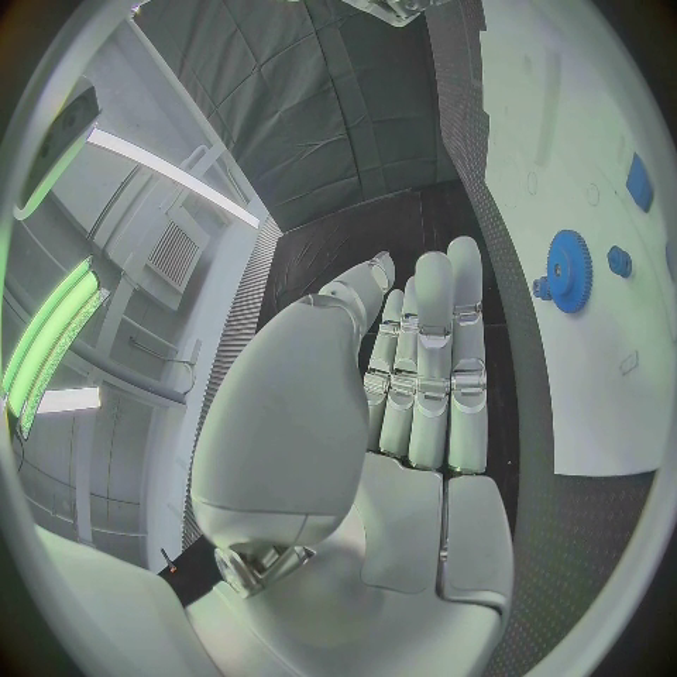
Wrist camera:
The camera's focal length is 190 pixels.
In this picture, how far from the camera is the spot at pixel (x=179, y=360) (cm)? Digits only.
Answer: 139.7
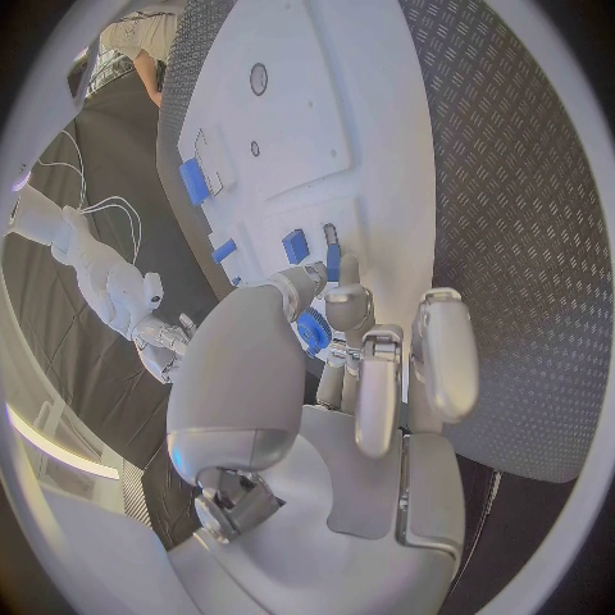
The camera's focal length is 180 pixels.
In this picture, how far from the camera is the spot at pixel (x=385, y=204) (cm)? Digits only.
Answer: 10.3
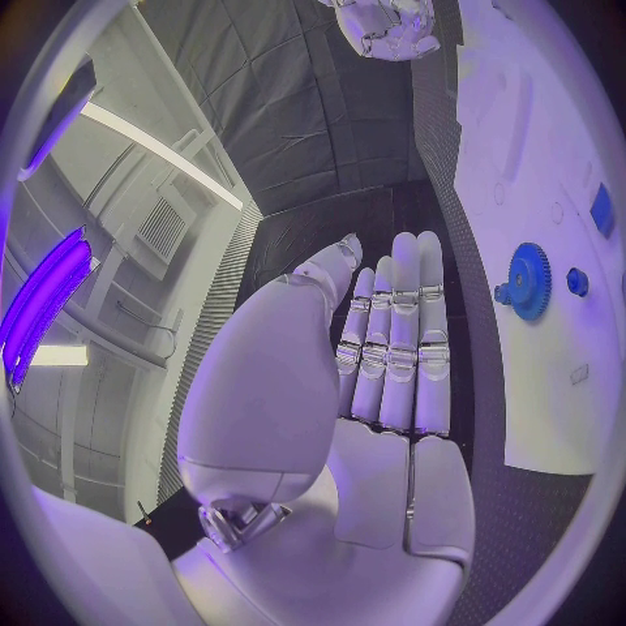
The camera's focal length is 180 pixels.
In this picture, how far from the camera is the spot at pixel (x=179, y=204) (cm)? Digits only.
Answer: 139.2
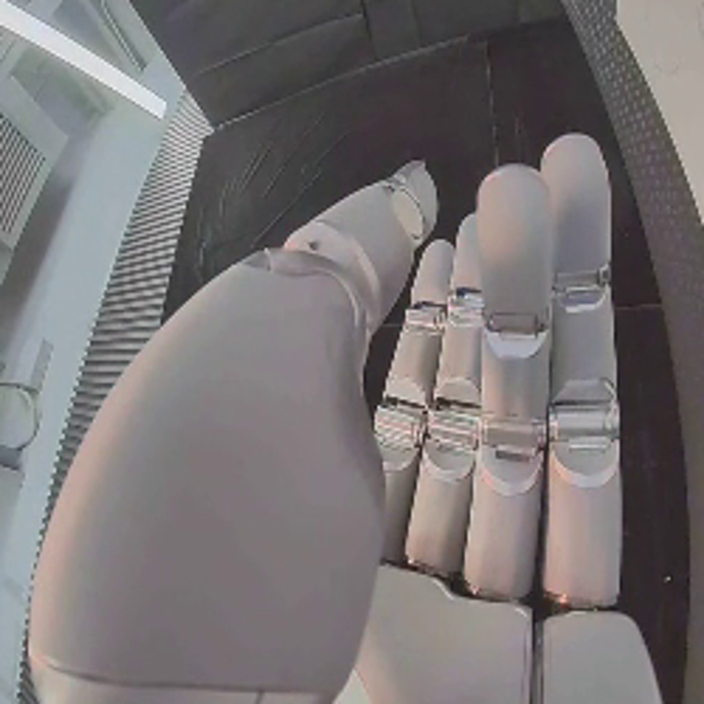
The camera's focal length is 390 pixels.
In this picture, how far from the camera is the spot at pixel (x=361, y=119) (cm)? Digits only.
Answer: 102.9
